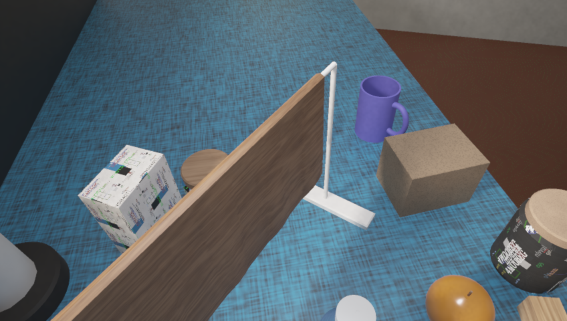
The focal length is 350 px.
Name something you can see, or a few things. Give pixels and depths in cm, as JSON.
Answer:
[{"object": "box", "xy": [131, 194], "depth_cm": 39.8}, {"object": "mug", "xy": [378, 109], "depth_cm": 61.0}]

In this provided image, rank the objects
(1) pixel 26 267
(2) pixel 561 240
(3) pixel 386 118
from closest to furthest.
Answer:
(2) pixel 561 240, (1) pixel 26 267, (3) pixel 386 118

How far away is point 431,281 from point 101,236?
1.618 feet

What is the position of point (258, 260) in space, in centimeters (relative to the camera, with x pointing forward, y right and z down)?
(50.7, -3.6, 14.5)

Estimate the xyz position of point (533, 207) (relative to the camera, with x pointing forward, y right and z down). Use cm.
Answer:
(40.7, 29.0, 5.5)

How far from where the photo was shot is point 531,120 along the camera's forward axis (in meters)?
2.07

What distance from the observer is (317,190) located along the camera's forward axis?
57.6 centimetres

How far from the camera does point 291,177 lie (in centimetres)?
39.6

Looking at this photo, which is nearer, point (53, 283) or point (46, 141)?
point (53, 283)

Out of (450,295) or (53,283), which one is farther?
(53,283)

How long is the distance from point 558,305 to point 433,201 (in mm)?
189

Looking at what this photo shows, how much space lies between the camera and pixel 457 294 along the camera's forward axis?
15.50 inches

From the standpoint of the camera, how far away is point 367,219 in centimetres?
53.4

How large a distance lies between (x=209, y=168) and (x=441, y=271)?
13.95 inches

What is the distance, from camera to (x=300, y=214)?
0.56 m

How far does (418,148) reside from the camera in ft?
1.71

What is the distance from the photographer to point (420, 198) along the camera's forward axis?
521 mm
